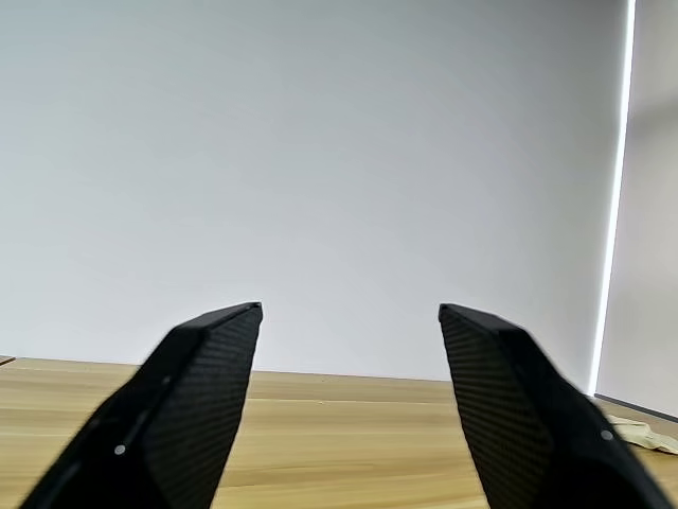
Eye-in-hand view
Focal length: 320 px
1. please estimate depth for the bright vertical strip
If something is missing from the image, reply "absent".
38.5 in
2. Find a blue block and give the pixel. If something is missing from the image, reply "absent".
absent
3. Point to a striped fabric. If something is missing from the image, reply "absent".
absent
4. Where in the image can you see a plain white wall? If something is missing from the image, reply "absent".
(317, 137)
